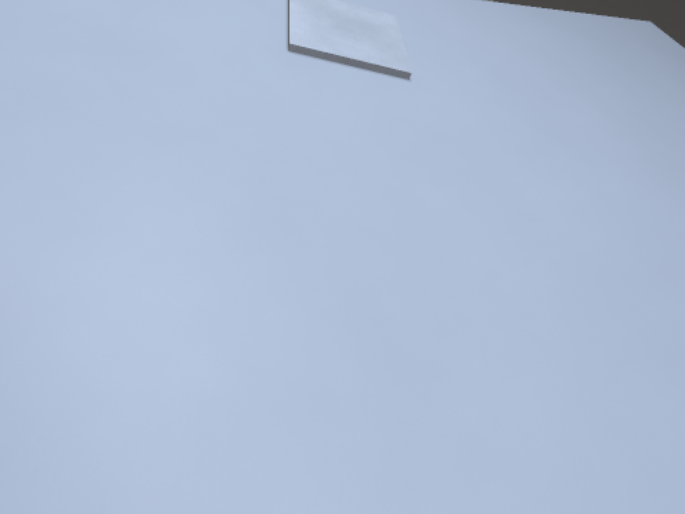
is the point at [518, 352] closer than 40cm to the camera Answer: Yes
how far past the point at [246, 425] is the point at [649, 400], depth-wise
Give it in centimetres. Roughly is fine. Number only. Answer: 5
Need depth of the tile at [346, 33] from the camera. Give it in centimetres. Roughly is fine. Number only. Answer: 33
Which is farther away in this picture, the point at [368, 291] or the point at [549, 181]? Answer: point at [549, 181]
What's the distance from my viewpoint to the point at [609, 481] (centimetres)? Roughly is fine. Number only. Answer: 18
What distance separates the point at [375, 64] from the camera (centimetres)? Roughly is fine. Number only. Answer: 31
